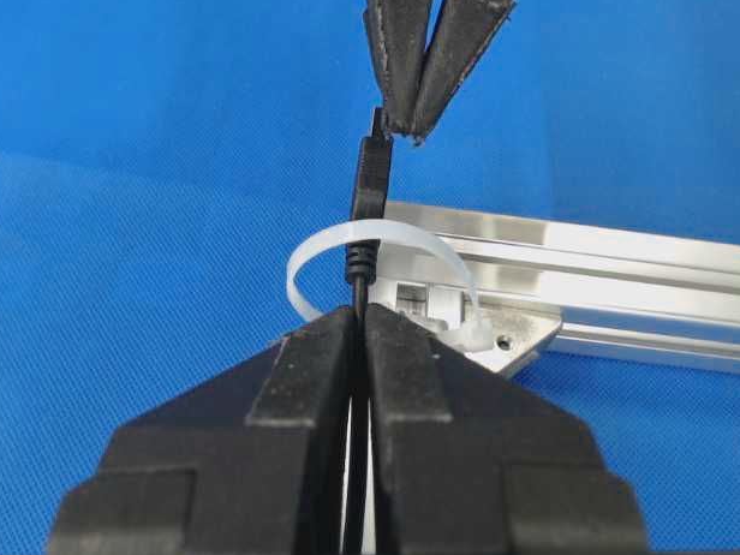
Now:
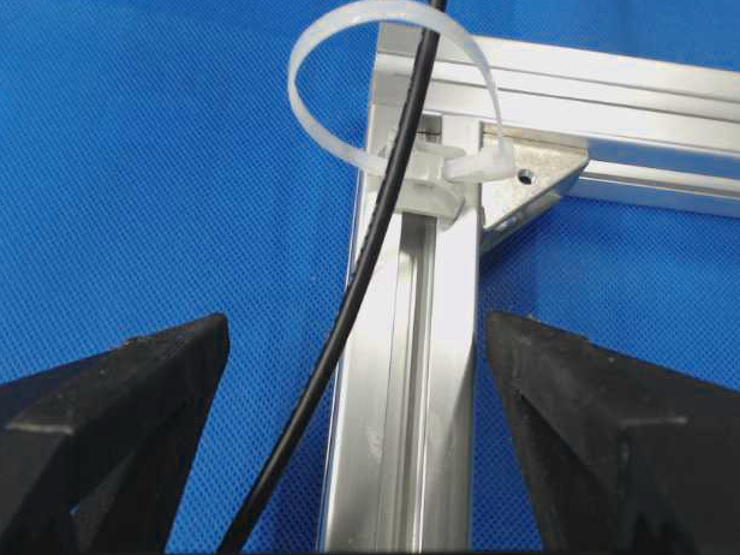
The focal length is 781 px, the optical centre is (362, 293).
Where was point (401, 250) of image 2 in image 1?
hidden
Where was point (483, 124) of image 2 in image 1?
[464, 294]
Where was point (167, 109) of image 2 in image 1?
[173, 272]
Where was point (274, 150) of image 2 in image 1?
[272, 310]
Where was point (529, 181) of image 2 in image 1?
[507, 347]
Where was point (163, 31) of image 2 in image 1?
[171, 197]
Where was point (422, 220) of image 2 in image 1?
hidden
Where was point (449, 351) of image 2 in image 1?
hidden
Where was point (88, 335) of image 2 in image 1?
hidden
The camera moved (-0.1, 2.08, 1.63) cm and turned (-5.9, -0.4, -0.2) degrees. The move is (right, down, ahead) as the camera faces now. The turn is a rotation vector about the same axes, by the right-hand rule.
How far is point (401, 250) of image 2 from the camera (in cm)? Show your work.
Match in image 1: hidden, so can't triangulate
Depth by eye ≈ 18.1 cm
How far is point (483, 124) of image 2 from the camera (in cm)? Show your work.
Match in image 1: (464, 294)
Lens distortion: small
Corrected for the turn = (464, 294) rotated by (5.9, 0.4, 0.2) degrees = (470, 214)
Parallax in y = 214 - 124 = 90 px
Pixels from centre = 214 - 293 = -79 px
Depth = (focal length * move down - pixels from centre * move ahead) / parallax = (781 * 2.08 - (-79) * 1.63) / 90 = (1624.48 - (-128.77)) / 90 = 1753.25 / 90 = 19.5 cm
